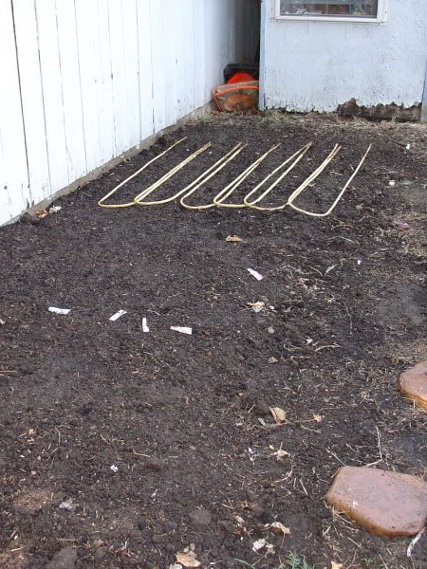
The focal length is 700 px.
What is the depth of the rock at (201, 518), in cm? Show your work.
Edges: (189, 517), (211, 517)
Physical size ≈ 7.0 cm
Apparent size = 211 - 189 = 22 px
Depth = focal length · physical size / apparent size = 700 · 7.0 / 22 = 222.7 cm
